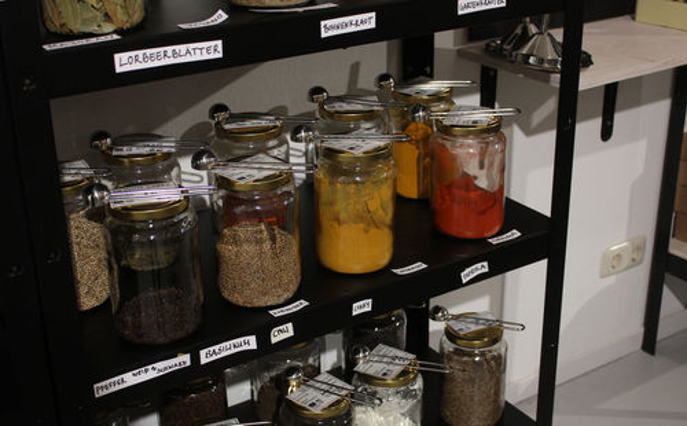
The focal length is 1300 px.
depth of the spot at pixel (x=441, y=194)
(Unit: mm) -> About 1660 millimetres
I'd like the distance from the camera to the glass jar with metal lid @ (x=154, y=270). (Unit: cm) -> About 145 centimetres
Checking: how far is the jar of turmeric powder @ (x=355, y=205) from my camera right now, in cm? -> About 154 centimetres
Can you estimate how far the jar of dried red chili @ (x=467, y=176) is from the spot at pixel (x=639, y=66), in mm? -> About 417 millimetres
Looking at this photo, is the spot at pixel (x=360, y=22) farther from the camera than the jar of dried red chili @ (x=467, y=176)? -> No
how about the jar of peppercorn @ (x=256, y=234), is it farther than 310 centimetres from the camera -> No
